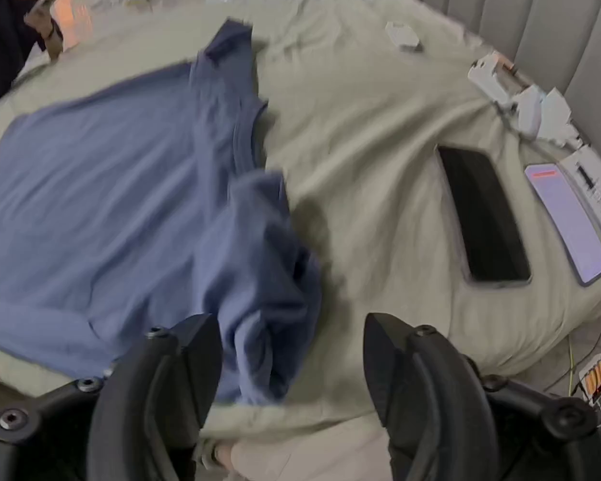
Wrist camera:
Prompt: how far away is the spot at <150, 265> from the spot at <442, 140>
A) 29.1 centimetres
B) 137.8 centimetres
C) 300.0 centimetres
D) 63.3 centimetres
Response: A)

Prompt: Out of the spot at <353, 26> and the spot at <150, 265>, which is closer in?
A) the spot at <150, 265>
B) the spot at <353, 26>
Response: A)

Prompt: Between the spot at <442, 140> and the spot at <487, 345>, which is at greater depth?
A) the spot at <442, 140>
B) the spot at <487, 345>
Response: A)

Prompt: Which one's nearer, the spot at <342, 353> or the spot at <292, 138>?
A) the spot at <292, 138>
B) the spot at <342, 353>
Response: B)

